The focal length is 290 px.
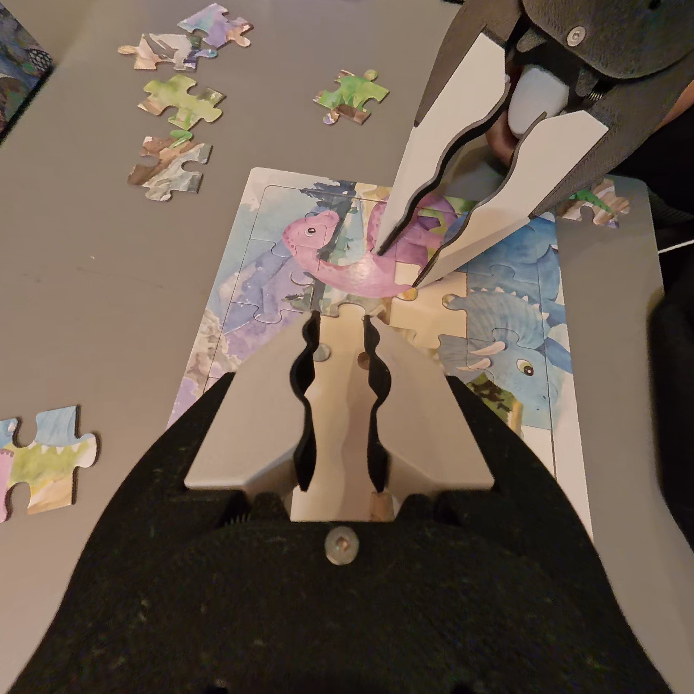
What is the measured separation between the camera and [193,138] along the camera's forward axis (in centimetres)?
21.4

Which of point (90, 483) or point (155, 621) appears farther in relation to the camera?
point (90, 483)

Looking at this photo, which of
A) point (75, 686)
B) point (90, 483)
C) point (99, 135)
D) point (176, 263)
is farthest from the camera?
point (99, 135)

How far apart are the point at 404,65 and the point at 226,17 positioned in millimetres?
167

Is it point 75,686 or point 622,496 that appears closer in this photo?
point 75,686

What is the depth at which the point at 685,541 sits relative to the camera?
14.5 cm

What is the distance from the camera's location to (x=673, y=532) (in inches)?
5.74

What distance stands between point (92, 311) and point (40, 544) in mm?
114

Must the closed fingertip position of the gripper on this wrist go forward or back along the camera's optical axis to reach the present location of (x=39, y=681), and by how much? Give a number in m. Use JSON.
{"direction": "back", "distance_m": 0.113}

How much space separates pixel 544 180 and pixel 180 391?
0.676 ft

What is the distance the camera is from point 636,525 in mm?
146

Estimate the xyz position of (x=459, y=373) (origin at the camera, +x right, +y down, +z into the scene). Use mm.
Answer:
(64, 15, 166)

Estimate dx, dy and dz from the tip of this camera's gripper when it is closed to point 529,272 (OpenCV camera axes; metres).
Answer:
(0.120, -0.035, 0.039)

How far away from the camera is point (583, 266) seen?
7.70 inches

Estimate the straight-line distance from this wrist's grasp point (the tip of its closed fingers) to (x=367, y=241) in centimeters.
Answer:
6.8

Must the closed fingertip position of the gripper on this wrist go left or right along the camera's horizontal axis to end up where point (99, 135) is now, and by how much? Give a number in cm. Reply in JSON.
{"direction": "left", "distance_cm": 17.7}

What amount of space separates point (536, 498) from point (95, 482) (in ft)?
0.592

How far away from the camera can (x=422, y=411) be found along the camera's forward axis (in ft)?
0.268

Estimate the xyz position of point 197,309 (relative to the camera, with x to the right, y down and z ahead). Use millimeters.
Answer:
(-87, -22, 170)

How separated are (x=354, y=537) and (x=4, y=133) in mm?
335

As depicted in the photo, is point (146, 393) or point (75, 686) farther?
point (146, 393)

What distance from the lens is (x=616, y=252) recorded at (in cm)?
20.1

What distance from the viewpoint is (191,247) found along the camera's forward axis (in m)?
0.183

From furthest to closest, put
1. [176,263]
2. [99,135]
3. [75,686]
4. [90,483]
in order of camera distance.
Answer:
1. [99,135]
2. [176,263]
3. [90,483]
4. [75,686]

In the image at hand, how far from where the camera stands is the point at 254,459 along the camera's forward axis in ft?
0.225

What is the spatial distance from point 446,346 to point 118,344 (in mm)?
185

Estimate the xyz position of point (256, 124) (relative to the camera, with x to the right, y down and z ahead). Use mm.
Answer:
(-69, -169, 222)
